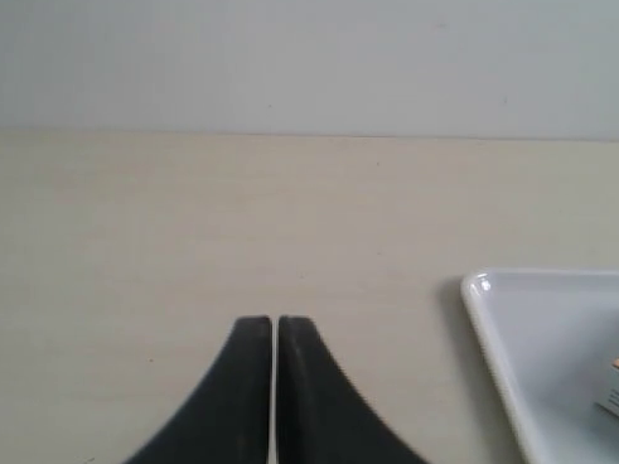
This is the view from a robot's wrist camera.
Q1. What's the 3D distance the surface at (x=547, y=155) to the surface at (x=22, y=443) (cm)?
A1. 54.9 cm

Q2. Give the pixel coordinates of the tray.
A2. (x=503, y=390)

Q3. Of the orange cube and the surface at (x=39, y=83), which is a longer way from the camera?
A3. no orange cube in view

